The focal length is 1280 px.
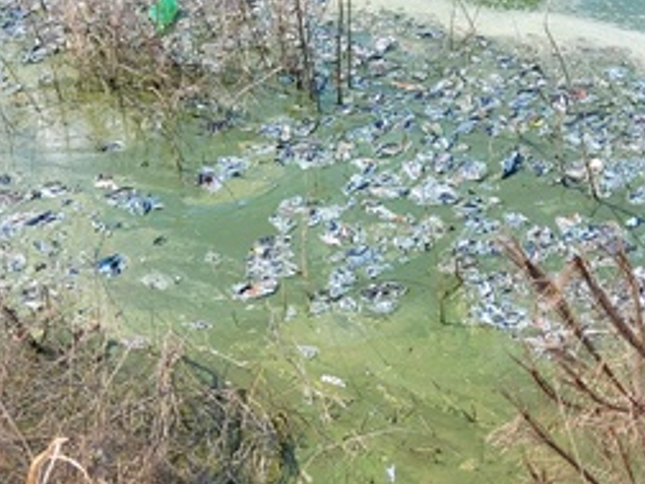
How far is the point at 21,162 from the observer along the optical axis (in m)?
4.68

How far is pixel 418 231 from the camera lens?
4160 mm

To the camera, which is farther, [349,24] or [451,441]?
[349,24]

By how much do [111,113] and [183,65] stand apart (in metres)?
0.34

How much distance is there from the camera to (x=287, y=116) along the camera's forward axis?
190 inches

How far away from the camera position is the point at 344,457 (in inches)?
133

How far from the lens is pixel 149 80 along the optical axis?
494cm

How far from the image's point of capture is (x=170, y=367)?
10.7 feet

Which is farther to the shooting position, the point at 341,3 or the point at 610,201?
the point at 341,3

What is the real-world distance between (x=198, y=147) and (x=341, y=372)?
1386 millimetres

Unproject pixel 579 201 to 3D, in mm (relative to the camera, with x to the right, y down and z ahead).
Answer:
(856, -137, 4239)

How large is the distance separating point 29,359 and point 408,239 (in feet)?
4.43

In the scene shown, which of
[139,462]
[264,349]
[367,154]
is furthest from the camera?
[367,154]

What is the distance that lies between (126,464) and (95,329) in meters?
0.58

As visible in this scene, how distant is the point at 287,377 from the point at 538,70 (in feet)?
6.43

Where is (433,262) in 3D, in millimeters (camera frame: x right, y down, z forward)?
(351, 64, 4027)

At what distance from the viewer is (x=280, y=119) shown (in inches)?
190

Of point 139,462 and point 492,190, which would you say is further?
point 492,190

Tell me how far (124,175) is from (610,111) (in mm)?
1797

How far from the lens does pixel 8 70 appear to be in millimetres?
5164

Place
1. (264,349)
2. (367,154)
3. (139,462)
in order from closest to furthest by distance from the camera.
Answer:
(139,462), (264,349), (367,154)

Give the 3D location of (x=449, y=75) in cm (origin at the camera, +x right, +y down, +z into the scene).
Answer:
(50, -65, 498)

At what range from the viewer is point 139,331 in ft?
12.5
